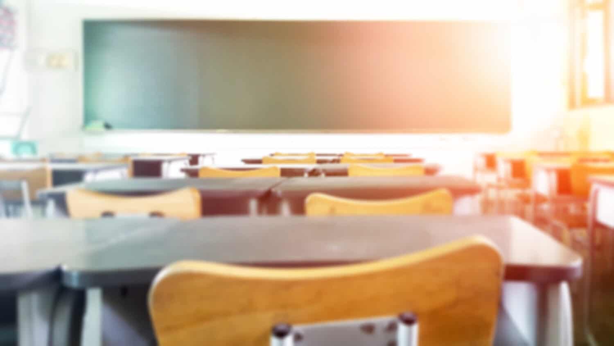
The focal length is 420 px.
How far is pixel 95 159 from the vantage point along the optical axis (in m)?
1.58

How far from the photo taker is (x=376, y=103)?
6.90 ft

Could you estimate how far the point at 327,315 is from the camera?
0.39 meters

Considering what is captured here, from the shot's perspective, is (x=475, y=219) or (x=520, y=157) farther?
(x=520, y=157)

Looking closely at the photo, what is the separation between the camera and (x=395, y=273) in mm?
379

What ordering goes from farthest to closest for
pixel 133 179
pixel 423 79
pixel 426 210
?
pixel 423 79, pixel 133 179, pixel 426 210

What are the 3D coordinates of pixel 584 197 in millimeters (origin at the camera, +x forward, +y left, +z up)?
(2332, -1553, -138)

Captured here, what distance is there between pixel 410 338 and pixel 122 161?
1.21 metres

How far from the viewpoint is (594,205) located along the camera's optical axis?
1666 millimetres

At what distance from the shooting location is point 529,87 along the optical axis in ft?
10.4

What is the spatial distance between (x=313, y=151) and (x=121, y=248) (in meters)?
0.50

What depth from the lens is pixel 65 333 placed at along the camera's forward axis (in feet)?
1.65

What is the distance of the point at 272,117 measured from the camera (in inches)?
57.2

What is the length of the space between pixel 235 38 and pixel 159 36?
121cm

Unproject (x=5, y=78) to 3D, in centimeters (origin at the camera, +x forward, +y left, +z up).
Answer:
(98, 71, 22)

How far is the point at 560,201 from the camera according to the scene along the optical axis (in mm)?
2408

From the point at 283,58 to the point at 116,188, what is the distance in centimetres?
157

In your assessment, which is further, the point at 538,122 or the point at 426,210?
the point at 538,122

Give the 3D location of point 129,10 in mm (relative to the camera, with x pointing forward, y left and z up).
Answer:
(2232, 950, 867)

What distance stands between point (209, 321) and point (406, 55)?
2.76 m

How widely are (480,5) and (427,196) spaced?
9.67 ft

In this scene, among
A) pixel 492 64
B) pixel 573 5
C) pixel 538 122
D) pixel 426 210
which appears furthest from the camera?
pixel 538 122

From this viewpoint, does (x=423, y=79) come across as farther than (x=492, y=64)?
Yes
